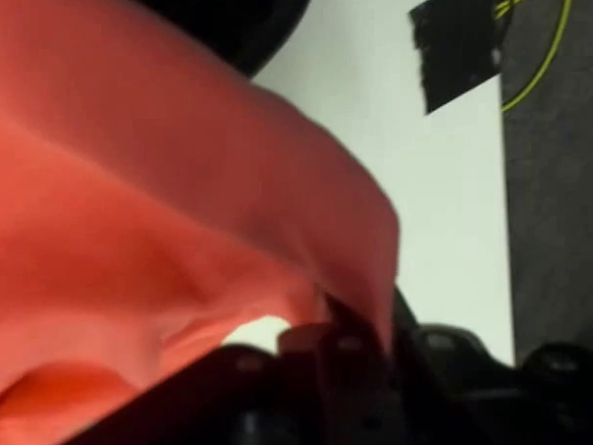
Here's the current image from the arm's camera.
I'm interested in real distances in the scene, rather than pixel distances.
The distance of pixel <243, 205> from pixel <99, 349> is about 7.2 centimetres.
Measured from the camera, pixel <200, 123> is 15.6 centimetres away.
The distance from pixel <101, 55> to pixel <243, 229> is 4.8 centimetres.
Pixel <280, 24> and pixel <204, 139> are 6.2 centimetres apart.
